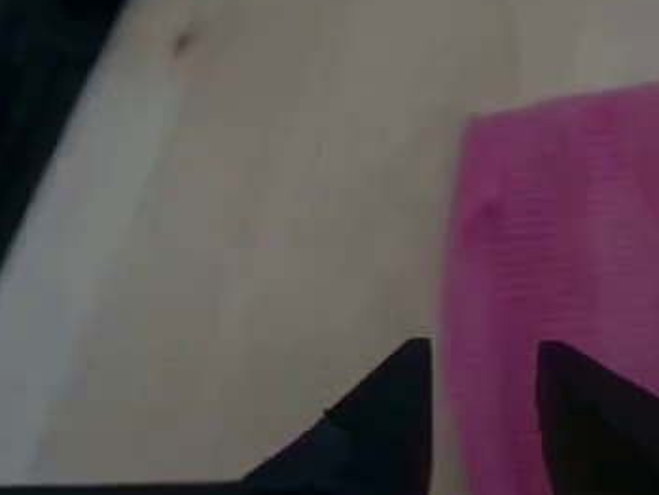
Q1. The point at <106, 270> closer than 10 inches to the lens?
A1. Yes.

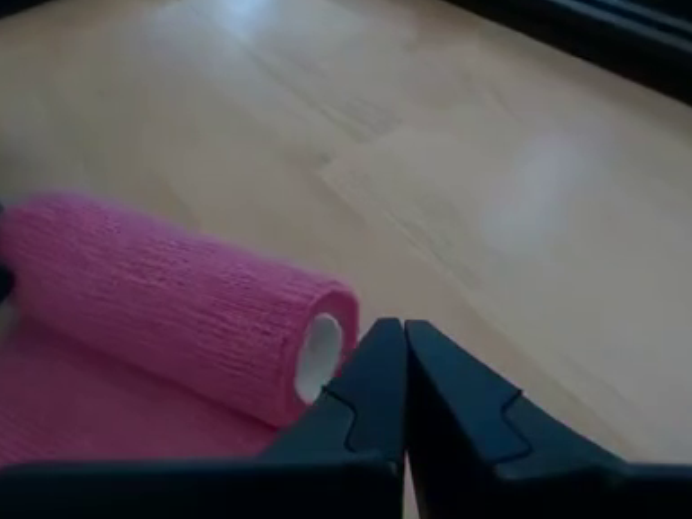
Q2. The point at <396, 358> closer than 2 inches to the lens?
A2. No.

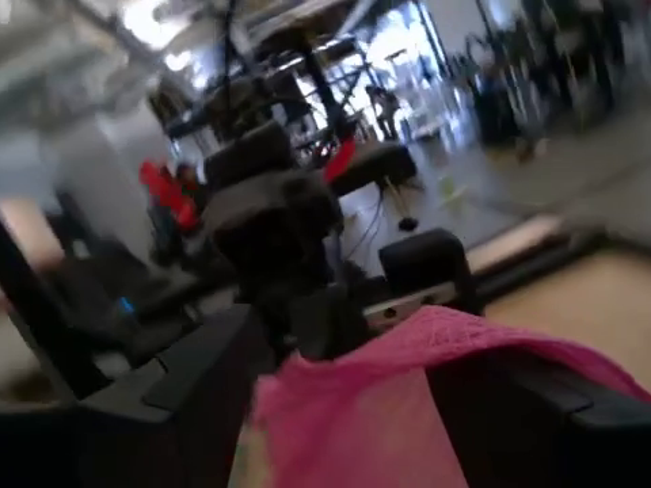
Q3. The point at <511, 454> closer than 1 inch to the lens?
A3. No.

